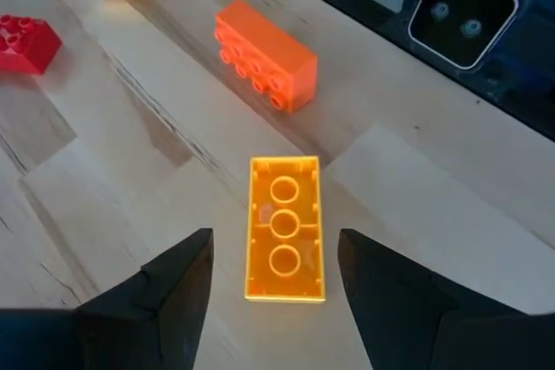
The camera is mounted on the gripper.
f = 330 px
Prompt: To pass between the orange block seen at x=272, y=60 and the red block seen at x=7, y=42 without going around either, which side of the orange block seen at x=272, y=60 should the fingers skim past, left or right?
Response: Left.

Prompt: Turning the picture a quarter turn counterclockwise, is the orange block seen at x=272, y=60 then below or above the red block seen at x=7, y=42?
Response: Above.

